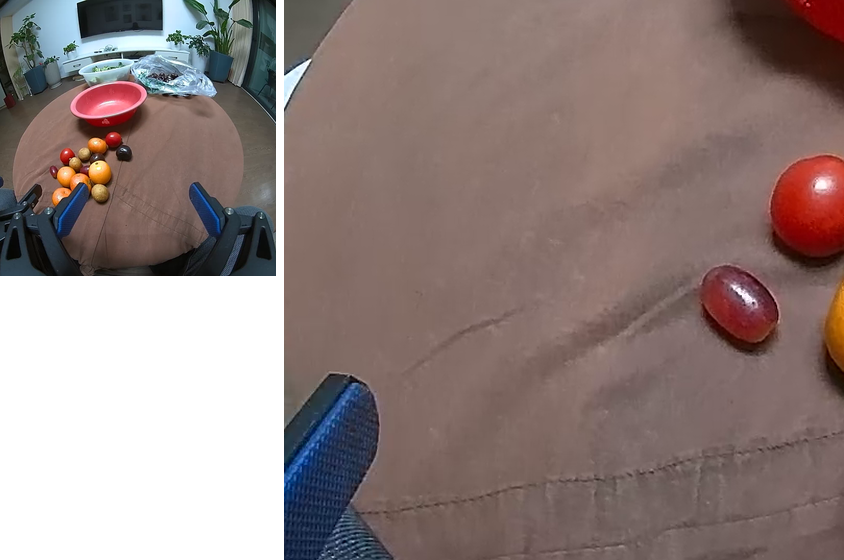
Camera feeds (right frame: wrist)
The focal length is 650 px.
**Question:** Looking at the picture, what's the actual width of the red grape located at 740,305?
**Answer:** 3 cm, roughly.

